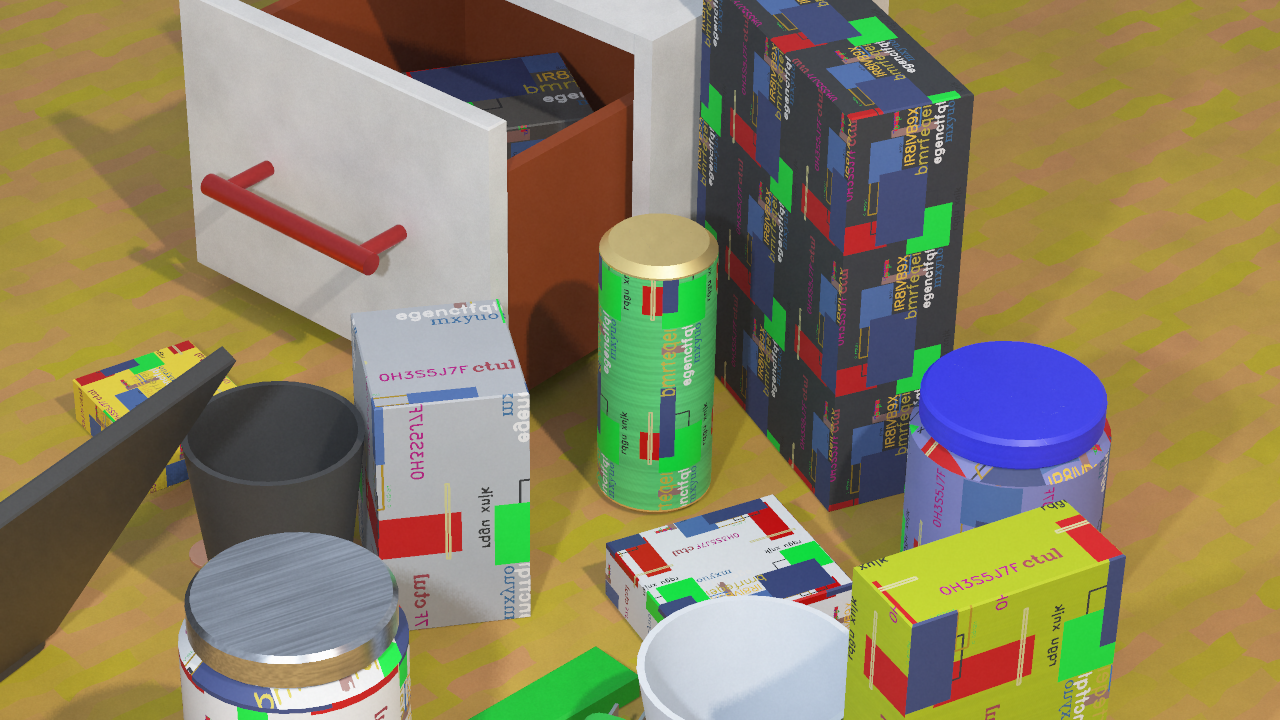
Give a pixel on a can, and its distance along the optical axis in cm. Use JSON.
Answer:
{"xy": [656, 362], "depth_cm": 144.7}

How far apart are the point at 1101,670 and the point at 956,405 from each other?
0.617 feet

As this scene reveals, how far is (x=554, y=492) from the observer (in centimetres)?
151.1

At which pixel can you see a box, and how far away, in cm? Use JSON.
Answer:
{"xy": [445, 460], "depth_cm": 137.7}

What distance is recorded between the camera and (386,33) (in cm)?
168.2

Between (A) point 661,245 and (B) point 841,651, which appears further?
(A) point 661,245

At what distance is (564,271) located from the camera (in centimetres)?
154.7

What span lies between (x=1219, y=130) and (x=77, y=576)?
75.0 cm

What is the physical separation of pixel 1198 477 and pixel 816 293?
213 millimetres

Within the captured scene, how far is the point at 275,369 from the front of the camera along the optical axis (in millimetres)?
1593

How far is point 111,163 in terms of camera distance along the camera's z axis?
1.756 meters

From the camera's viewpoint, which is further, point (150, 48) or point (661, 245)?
point (150, 48)

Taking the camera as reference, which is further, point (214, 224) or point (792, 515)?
point (214, 224)

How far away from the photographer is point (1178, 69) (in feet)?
6.115

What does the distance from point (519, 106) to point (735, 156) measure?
162mm

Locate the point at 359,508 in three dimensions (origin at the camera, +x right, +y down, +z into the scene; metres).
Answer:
(-0.126, 0.067, 1.468)

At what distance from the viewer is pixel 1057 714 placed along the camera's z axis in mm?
1217

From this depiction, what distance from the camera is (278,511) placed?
1.358 m

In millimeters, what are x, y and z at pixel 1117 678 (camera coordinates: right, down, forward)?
(206, 137, 1404)
